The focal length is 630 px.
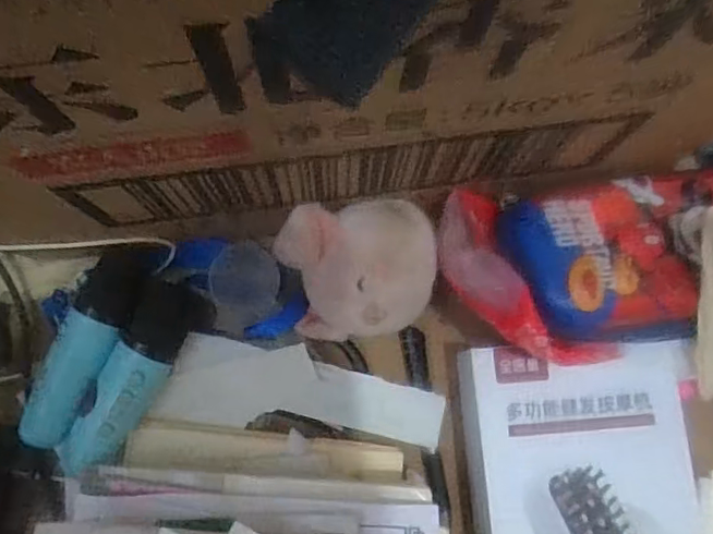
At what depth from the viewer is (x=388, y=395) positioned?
1.377ft

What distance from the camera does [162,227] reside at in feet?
1.255

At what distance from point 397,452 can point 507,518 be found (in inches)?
3.12

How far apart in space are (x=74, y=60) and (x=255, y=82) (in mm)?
60

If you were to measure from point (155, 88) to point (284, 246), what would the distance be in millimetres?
169

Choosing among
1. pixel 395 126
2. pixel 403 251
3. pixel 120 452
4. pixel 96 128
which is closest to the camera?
pixel 96 128

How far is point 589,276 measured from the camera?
0.357m

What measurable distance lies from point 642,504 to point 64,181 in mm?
364

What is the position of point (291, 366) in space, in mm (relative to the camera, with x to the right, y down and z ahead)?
(-43, 66, 417)

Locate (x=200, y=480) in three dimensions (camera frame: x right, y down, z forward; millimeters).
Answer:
(-94, 128, 379)

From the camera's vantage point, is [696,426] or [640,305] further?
[696,426]

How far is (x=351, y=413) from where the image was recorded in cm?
41.8

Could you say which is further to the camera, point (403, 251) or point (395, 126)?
point (403, 251)

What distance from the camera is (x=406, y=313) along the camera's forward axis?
1.283 ft

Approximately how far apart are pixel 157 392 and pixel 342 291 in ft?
0.449

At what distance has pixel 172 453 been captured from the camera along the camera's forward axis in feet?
1.338

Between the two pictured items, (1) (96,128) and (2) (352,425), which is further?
(2) (352,425)

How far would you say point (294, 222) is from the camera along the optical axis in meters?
0.363

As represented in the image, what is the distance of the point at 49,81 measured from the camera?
0.195 m

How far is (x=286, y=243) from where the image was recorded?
14.58 inches

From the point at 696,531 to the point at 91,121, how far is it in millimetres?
392

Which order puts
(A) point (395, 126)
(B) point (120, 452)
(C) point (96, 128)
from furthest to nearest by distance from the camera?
(B) point (120, 452) → (A) point (395, 126) → (C) point (96, 128)

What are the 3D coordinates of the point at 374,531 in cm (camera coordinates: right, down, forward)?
(1.0, 14.9, 35.6)
